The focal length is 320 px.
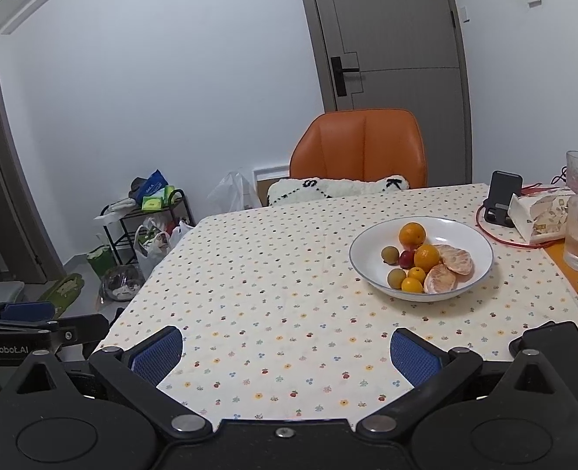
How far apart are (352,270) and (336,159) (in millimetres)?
674

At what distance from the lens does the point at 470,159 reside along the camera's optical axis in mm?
1784

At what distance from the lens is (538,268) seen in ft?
1.237

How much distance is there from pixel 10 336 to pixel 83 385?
0.113 meters

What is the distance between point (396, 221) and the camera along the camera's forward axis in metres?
0.515

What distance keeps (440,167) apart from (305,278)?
1720 millimetres

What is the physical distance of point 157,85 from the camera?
1822mm

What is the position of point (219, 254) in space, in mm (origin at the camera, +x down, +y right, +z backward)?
(36, -134, -617)

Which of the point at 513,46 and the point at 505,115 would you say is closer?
the point at 513,46

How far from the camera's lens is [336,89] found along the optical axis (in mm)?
1734

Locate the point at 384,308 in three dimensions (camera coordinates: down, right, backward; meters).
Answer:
(0.092, 0.121, -0.391)

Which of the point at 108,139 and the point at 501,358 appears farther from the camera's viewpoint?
the point at 108,139

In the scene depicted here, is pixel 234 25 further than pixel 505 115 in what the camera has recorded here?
Yes

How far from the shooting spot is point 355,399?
0.281m

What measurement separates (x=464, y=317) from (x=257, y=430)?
1.209 feet

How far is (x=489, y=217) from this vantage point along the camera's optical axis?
523 millimetres

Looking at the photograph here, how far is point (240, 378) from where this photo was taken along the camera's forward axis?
33.3 cm

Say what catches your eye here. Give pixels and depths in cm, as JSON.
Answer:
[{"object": "fruit", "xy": [424, 264], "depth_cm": 41.2}, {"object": "white bowl", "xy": [467, 229], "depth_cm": 44.9}]
